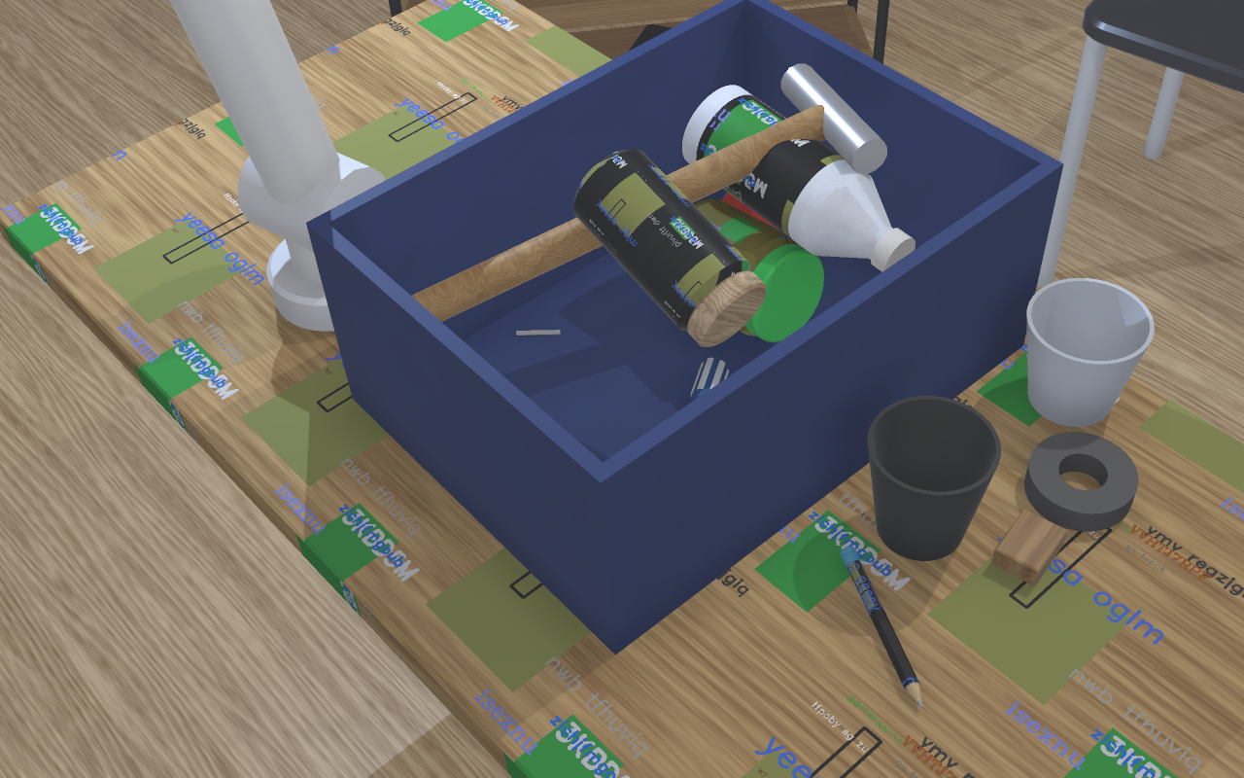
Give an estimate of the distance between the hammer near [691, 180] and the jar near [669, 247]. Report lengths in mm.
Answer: 101 mm
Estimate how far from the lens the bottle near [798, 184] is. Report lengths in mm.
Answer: 991 mm
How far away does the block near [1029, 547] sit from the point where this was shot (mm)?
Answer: 939 mm
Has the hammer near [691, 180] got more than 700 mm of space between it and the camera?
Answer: yep
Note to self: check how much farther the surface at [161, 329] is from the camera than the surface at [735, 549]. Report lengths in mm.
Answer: 190 mm
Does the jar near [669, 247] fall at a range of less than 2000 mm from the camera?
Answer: yep
